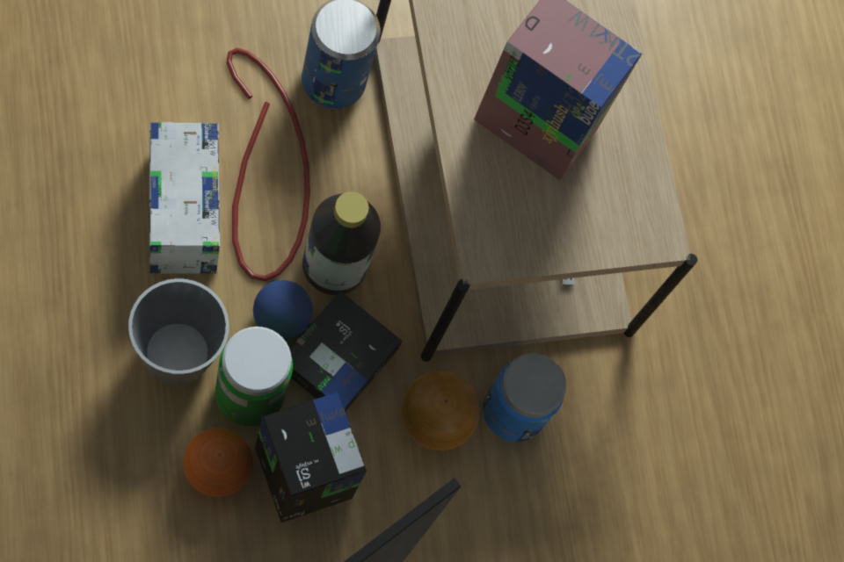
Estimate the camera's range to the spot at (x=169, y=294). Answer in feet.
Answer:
around 5.4ft
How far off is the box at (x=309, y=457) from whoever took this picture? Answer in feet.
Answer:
around 5.2ft
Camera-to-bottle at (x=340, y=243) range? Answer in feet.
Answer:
around 5.4ft
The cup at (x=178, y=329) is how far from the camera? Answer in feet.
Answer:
around 5.6ft
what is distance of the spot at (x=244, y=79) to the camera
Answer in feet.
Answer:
around 5.9ft
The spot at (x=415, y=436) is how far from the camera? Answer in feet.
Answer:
around 5.5ft
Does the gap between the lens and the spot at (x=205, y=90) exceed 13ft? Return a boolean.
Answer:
false
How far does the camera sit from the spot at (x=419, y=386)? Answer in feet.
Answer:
around 5.5ft
